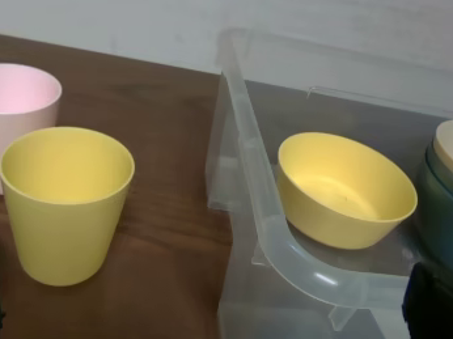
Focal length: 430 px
Q: To find the yellow cup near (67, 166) in a copy of this photo flipped top-to-bottom, should you look on the left or right?
Options: left | right
A: left
Q: Would the yellow bowl near (346, 190) be in the half of this photo touching the neighbouring image if the neighbour went on the right?
Options: no | yes
A: yes
